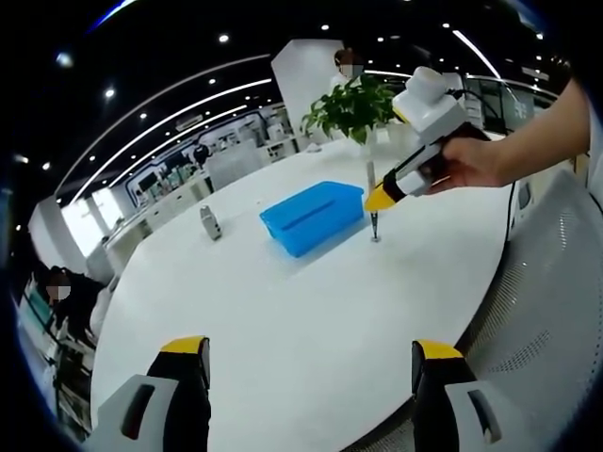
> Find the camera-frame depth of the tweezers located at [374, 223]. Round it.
Around 30 cm.
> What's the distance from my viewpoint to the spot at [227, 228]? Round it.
Around 51 cm.
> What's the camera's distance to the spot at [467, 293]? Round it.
Around 18 cm.
